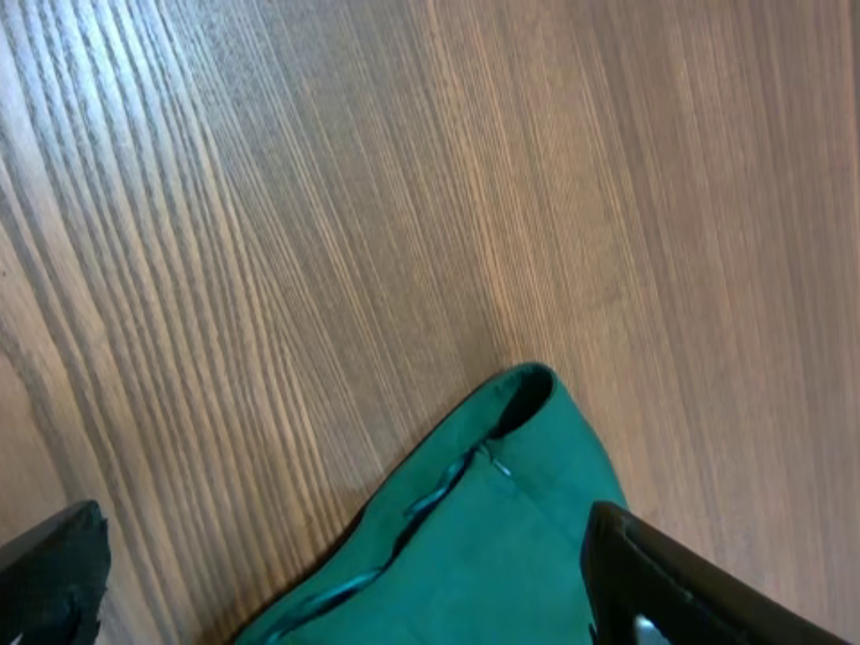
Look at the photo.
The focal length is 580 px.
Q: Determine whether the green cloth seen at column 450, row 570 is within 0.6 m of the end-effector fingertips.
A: Yes
